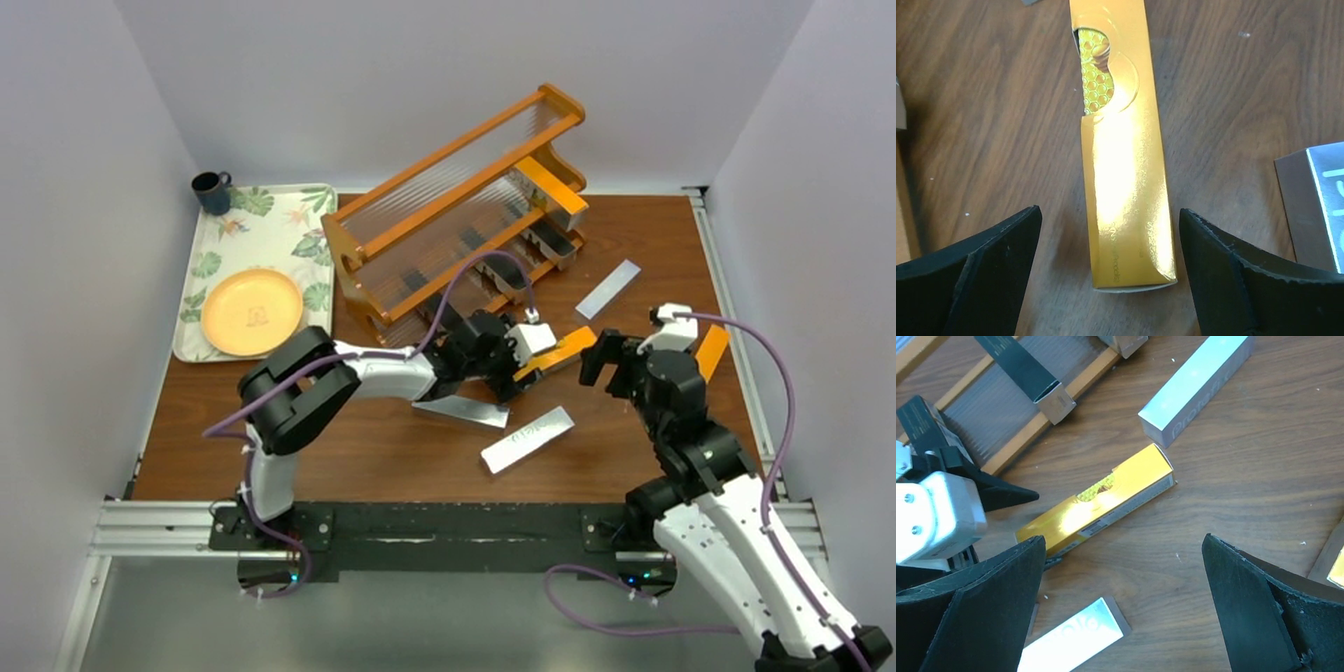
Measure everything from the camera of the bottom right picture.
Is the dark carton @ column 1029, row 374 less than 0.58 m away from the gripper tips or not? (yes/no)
Yes
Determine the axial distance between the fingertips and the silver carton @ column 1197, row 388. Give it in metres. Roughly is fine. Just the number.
0.22
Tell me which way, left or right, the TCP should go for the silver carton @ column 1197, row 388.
right
